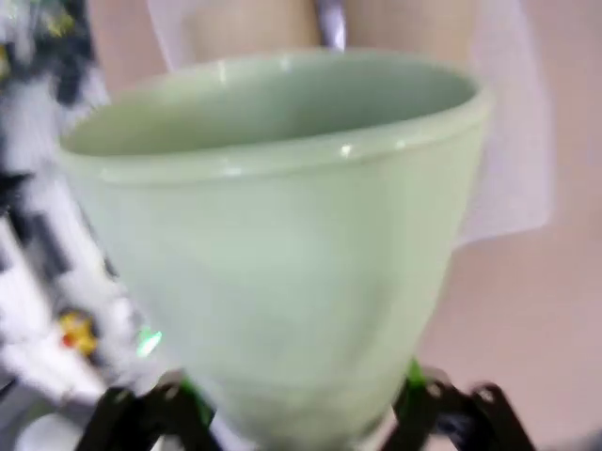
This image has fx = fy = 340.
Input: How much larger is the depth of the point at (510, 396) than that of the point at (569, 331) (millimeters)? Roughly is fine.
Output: about 58mm
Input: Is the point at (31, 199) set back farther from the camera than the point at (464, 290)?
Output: yep
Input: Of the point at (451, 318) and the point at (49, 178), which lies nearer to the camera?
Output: the point at (451, 318)
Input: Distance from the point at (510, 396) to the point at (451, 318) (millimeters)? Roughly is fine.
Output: about 173mm
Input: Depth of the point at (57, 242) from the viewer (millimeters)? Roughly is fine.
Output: about 590mm
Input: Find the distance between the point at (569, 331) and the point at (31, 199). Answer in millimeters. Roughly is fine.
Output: about 927mm
